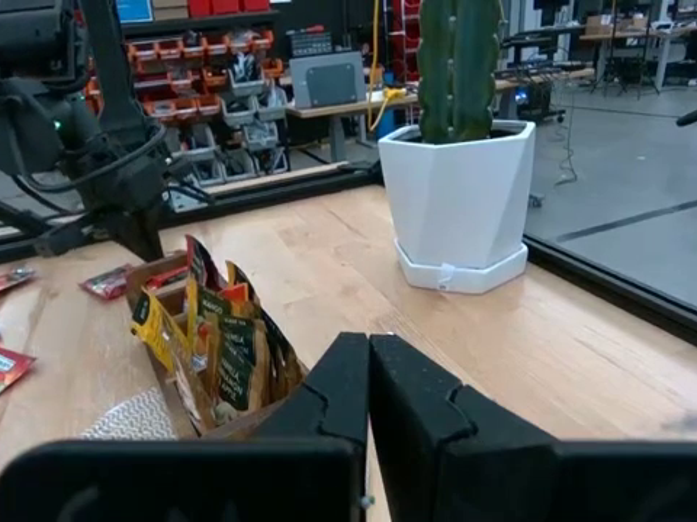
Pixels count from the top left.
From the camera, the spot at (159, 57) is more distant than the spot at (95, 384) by 163.5 centimetres.
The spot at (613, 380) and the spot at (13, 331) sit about 53.1 centimetres from each other.
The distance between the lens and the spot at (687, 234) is 253.2 centimetres.
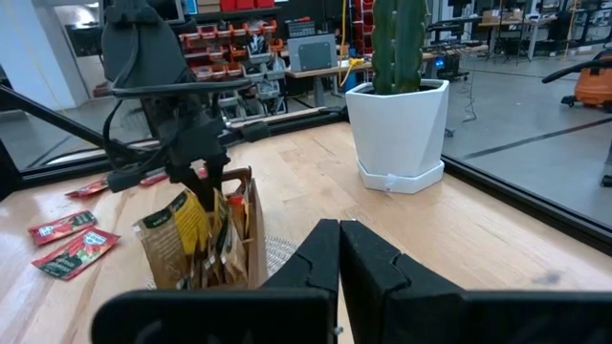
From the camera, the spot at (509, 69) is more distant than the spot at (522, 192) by 466.1 centimetres.
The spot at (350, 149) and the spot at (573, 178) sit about 226.0 centimetres from each other.
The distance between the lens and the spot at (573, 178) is 208.3 centimetres.
